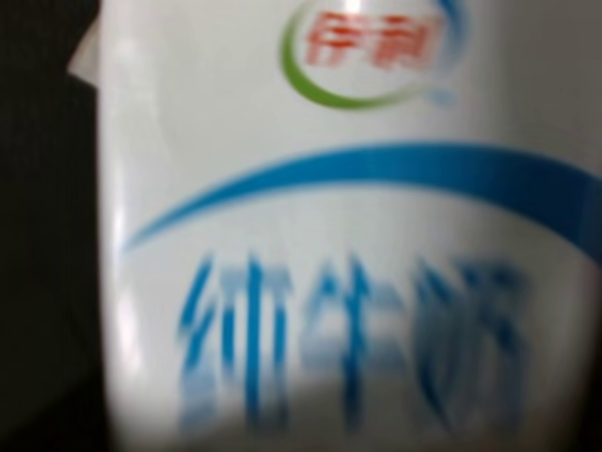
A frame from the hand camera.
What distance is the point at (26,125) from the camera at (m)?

0.139

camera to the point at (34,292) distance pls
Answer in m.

0.152

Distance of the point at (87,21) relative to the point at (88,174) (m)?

0.036

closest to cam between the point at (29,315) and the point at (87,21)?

point at (87,21)

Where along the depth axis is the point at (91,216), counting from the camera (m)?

0.146

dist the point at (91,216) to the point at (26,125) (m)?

0.026

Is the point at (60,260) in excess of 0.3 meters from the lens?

No

